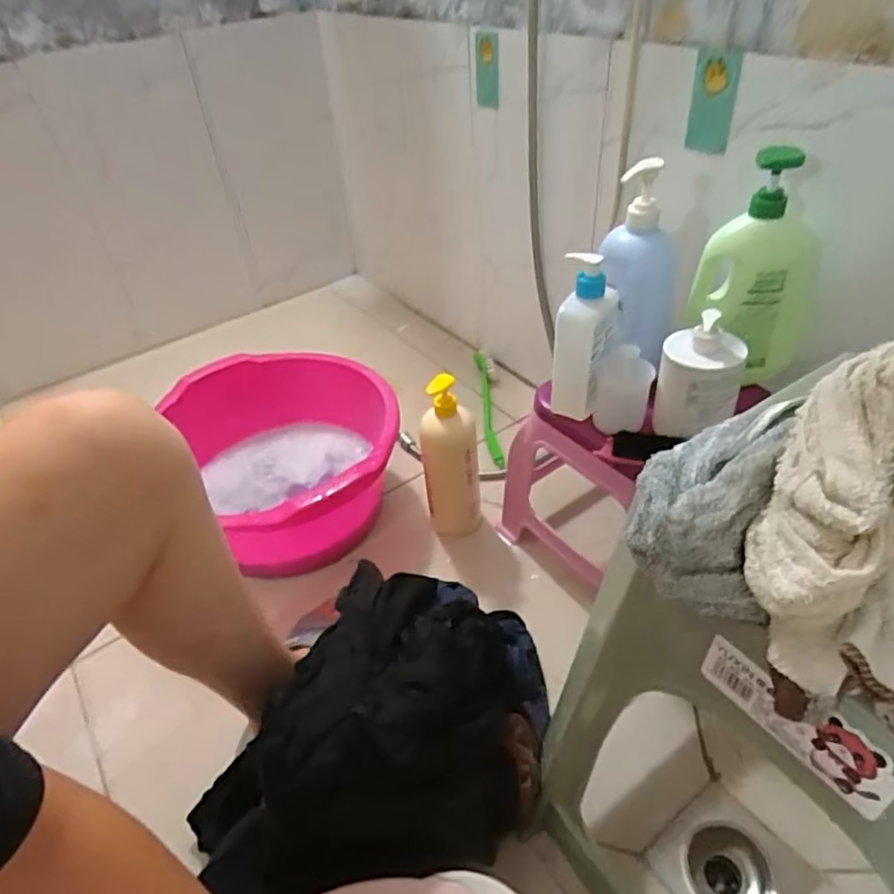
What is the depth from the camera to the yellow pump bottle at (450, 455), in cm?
92.6
